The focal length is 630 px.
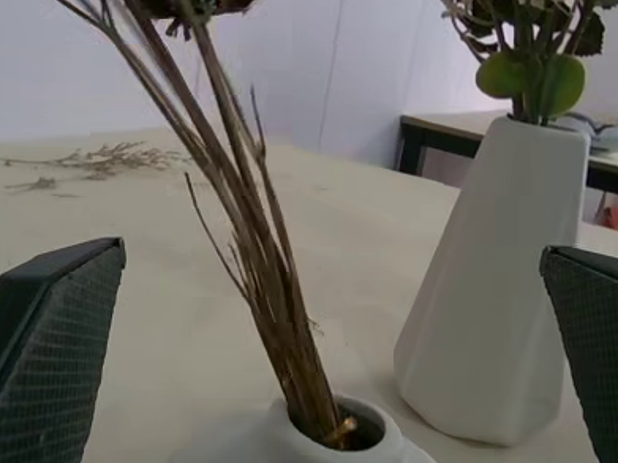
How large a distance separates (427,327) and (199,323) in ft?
0.451

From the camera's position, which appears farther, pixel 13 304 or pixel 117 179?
pixel 117 179

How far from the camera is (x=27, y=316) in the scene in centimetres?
7.0

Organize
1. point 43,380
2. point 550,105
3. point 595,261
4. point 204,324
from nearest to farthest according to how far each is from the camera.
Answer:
point 43,380 → point 595,261 → point 550,105 → point 204,324

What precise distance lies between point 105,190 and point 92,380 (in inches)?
20.09

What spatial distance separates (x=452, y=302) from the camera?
0.907ft

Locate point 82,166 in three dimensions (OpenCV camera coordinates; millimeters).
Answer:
(-234, -67, 638)

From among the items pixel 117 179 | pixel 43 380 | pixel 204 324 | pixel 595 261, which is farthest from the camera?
pixel 117 179

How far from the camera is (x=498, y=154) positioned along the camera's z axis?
261 millimetres

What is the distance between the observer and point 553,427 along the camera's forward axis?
0.321 metres

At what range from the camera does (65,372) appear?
7.8 centimetres

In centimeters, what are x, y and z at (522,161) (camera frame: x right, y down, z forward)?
(8.6, -2.8, 25.4)

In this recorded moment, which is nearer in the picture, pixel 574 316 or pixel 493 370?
pixel 574 316

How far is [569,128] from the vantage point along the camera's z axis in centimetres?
25.2

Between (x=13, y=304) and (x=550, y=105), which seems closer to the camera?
(x=13, y=304)

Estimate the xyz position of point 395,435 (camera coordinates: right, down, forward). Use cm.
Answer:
(1.5, 3.7, 11.3)

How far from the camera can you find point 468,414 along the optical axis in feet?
0.898

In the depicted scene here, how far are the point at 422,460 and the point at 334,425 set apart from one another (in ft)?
0.062

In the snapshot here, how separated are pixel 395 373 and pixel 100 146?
1.730ft

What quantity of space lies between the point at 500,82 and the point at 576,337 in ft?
0.550

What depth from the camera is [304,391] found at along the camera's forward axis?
0.382 feet

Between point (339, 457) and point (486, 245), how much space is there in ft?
0.586

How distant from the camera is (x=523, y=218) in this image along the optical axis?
25.6 cm
